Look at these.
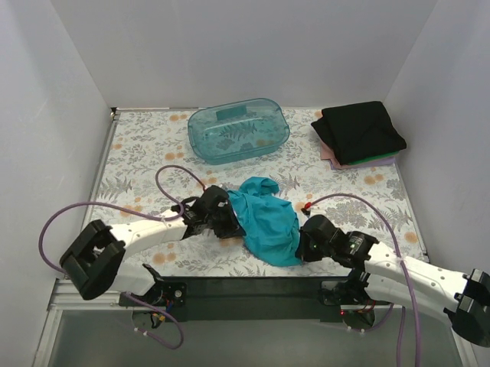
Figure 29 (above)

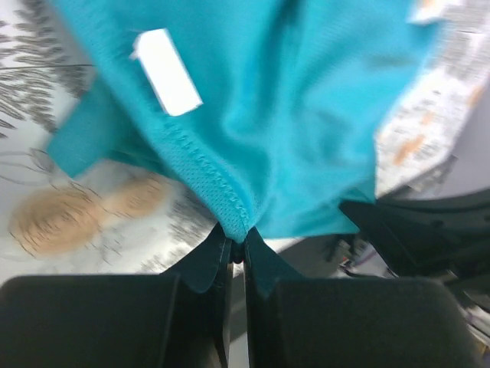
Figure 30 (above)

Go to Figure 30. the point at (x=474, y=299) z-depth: 23.5 cm
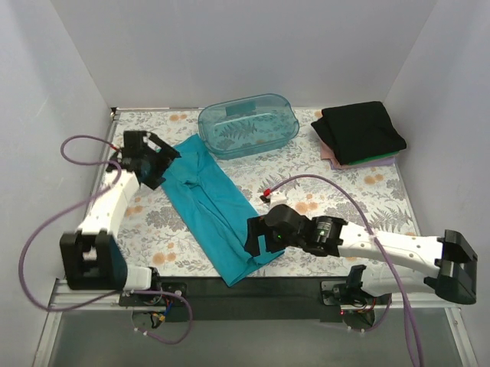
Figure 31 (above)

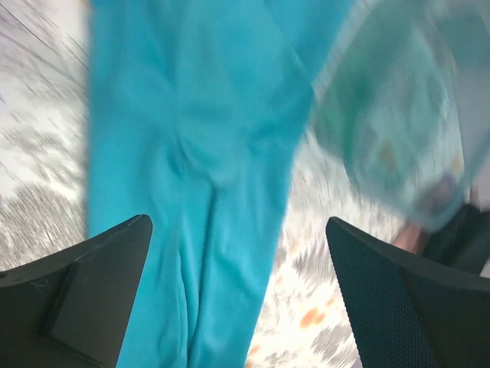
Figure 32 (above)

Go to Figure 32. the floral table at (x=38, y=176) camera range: 22.1 cm
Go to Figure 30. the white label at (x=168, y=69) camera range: 11.2 cm
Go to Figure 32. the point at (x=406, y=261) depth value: 8.8 cm
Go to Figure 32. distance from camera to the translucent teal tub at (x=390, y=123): 46.6 cm
